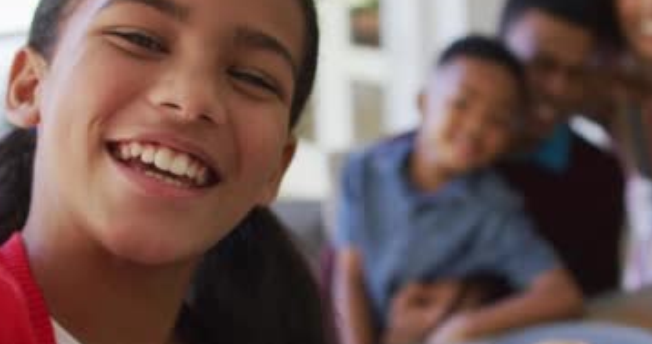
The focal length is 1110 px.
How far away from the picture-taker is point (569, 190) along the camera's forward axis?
2052 millimetres

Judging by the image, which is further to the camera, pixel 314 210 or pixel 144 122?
pixel 314 210

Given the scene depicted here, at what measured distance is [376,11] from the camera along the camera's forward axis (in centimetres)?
307

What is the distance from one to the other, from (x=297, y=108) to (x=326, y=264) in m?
1.10

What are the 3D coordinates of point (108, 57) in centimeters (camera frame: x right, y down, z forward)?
(-14, -7, 74)

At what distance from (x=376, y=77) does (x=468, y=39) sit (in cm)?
127

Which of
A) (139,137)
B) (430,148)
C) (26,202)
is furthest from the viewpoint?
(430,148)

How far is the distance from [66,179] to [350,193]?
1.19 m

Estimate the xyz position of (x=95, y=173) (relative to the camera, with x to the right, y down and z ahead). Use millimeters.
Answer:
(-148, 1, 728)

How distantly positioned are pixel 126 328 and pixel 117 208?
129 millimetres

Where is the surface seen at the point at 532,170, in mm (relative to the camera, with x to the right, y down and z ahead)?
(381, -3, 2028)

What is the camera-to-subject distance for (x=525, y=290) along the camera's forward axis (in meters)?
1.78

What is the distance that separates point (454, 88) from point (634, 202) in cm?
97

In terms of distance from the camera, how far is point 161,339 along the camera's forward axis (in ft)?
2.81

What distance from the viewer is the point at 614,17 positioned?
2.13 metres

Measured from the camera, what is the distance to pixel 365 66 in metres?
3.21

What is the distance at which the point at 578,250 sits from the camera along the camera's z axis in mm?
2090

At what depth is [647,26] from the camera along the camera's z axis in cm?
207

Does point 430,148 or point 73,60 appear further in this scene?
point 430,148

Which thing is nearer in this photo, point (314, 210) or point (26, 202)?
point (26, 202)

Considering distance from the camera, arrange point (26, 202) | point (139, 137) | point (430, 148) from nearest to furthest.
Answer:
point (139, 137) → point (26, 202) → point (430, 148)

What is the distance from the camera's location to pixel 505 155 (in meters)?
2.01

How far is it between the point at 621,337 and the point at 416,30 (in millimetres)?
1440
